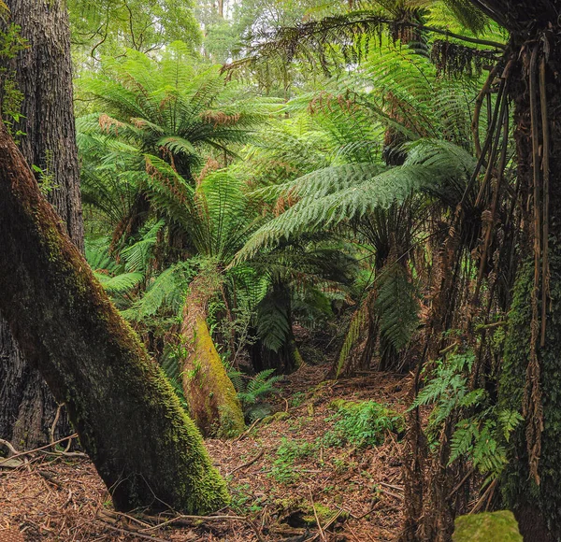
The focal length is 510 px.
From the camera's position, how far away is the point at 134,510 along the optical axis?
7.00 feet

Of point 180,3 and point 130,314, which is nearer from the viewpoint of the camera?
point 130,314

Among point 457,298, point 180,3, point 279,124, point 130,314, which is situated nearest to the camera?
point 457,298

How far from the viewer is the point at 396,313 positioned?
321 cm

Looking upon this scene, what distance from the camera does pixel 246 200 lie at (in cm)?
436

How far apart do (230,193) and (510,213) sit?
3.00 meters

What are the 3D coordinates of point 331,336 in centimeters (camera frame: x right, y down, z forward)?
(60, 77, 592)

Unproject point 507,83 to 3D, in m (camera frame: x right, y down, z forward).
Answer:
(0.62, -0.51, 1.37)

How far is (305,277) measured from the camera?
4.14 meters

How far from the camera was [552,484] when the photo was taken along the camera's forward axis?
4.08 feet

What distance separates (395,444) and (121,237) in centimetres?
393

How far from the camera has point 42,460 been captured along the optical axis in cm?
280

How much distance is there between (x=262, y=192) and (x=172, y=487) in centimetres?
248

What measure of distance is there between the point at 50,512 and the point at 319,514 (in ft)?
3.92

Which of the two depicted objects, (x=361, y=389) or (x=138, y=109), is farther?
(x=138, y=109)

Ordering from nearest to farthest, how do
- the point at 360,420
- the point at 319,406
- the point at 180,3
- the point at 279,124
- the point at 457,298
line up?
the point at 457,298
the point at 360,420
the point at 319,406
the point at 279,124
the point at 180,3

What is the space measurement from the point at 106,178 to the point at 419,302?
3887mm

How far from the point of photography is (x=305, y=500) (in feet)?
7.02

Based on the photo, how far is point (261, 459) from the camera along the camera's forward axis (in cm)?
267

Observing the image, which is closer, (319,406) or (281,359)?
(319,406)

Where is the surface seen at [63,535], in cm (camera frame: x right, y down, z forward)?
(-88, 107, 205)

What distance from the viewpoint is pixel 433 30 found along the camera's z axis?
1.55 meters

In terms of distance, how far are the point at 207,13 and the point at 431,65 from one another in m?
19.4
